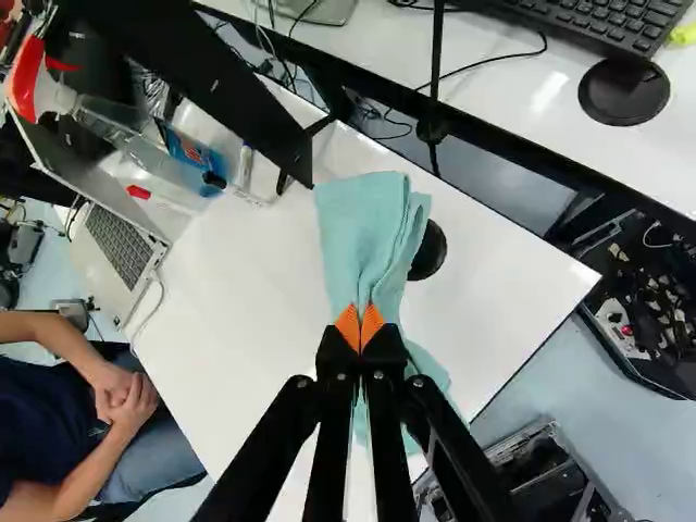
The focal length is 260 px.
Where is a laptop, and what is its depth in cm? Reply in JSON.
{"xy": [117, 240], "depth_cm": 57.4}
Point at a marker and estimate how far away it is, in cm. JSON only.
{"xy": [244, 171], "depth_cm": 46.6}
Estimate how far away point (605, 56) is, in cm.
29.1
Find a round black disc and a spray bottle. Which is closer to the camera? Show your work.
Round black disc: pixel (431, 252), depth ≈ 34.5 cm
Spray bottle: pixel (146, 148), depth ≈ 38.3 cm
Depths: 34.5 < 38.3
Closer to the camera: round black disc
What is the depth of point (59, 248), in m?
2.229
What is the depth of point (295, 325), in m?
0.407
